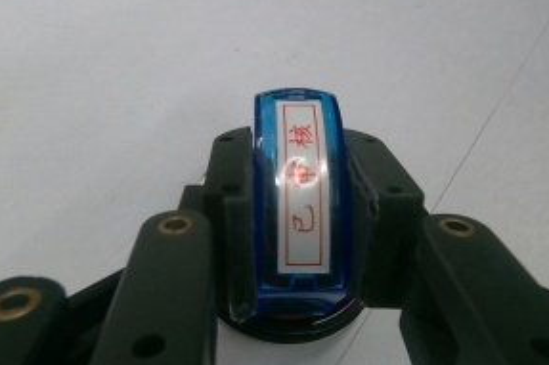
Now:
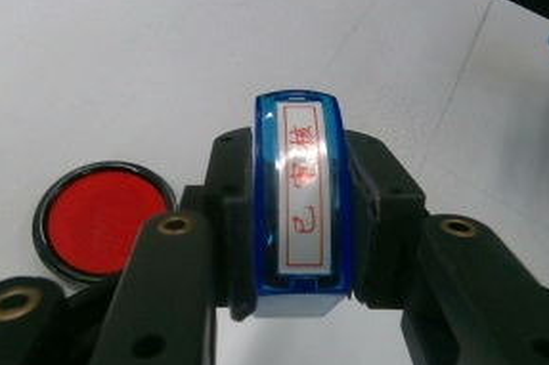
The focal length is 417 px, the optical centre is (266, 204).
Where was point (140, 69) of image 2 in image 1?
[306, 10]
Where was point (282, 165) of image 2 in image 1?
moved
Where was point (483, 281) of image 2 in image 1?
on the gripper
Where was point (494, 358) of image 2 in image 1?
on the gripper
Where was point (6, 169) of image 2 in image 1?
[137, 134]
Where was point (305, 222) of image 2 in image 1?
moved
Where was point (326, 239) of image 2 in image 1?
moved
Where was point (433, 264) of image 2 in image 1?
on the gripper
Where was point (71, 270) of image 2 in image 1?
hidden
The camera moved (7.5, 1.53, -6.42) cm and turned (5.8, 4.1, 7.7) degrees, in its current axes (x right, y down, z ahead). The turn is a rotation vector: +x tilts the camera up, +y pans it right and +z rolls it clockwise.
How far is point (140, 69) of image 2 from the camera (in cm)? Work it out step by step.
Match in image 1: (306, 10)
Lens distortion: small
Corrected for the turn = (306, 10) rotated by (-5.8, -4.1, -7.7) degrees = (253, 58)
Disparity in x = 253 − 140 = 113 px
Pixels from centre = 253 − 266 = -13 px
Depth = (focal length × move right − pixels from centre × move ahead) ÷ disparity = (417 × 7.5 − (-13) × (-6.42)) ÷ 113 = (3127.5 − 83.46) ÷ 113 = 3044.04 ÷ 113 = 26.9 cm
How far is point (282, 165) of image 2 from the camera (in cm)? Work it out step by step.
Match in image 1: it moved, so can't triangulate
Depth by eye ≈ 10.0 cm
